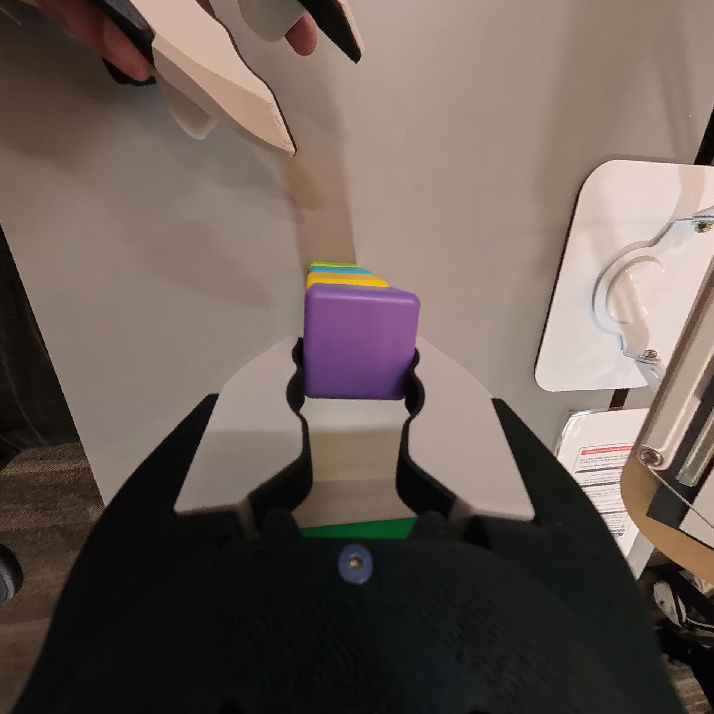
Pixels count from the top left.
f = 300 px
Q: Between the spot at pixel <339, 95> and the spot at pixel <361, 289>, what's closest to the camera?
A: the spot at pixel <361, 289>
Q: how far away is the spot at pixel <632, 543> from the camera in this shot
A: about 46.9 cm
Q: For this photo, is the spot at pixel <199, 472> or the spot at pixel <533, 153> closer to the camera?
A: the spot at pixel <199, 472>
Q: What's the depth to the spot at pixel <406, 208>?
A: about 25.7 cm
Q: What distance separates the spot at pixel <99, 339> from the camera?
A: about 25.8 cm
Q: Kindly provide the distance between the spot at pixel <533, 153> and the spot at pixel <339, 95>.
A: about 16.8 cm
